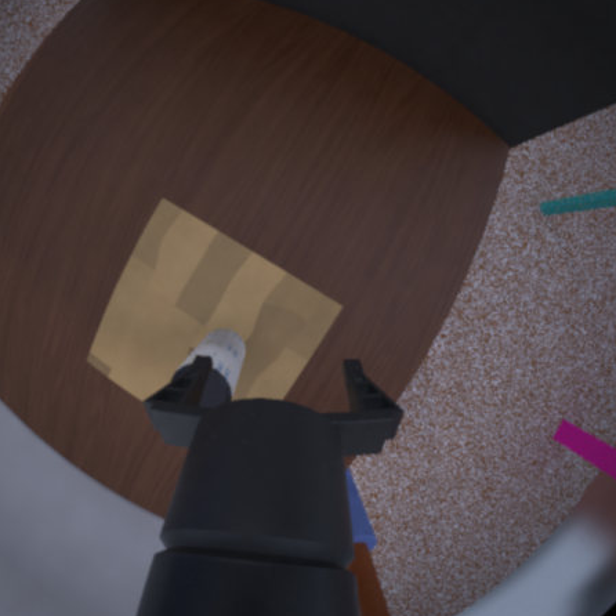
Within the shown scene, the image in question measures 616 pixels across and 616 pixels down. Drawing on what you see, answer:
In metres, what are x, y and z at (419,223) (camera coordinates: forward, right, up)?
(0.351, 0.150, 0.110)

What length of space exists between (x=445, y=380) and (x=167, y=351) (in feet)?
3.88

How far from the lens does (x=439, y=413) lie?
1.20 m

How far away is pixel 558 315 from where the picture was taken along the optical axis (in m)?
1.24

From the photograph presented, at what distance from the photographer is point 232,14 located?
264 mm

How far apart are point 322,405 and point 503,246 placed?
1.23 metres

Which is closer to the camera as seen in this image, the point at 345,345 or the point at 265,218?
the point at 265,218

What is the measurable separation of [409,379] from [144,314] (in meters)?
0.37

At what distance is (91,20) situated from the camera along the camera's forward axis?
21.6cm

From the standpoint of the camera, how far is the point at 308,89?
0.30 metres

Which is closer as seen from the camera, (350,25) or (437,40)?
(437,40)

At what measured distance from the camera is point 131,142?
0.29 meters

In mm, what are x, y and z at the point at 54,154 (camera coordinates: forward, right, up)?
(265, -384, 225)

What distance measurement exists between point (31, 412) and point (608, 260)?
2.95 metres

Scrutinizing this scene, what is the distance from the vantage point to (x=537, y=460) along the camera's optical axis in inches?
56.52

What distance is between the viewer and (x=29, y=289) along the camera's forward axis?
293mm
